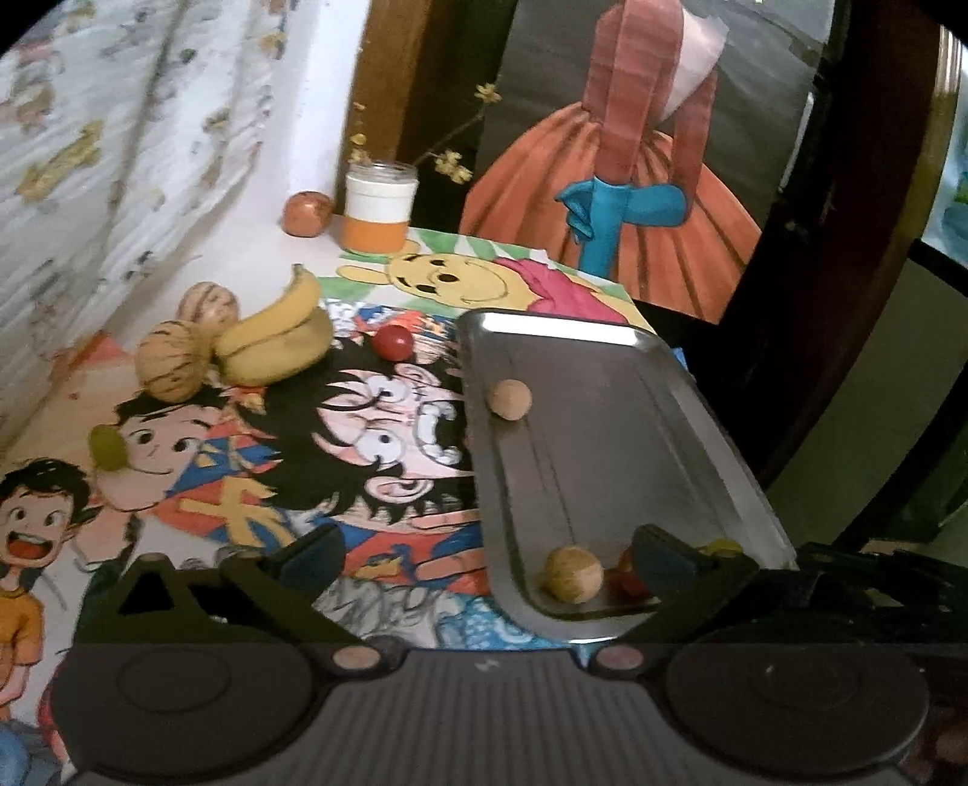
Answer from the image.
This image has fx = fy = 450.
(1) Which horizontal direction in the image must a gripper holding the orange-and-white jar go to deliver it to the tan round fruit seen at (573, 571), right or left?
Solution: right
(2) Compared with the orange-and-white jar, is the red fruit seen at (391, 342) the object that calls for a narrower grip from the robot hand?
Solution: yes
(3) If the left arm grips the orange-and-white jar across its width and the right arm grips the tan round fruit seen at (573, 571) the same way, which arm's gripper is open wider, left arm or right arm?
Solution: left arm
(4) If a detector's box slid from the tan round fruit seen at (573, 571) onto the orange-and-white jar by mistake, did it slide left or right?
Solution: left
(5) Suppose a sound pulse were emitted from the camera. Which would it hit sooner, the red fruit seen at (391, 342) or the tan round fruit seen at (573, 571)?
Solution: the tan round fruit
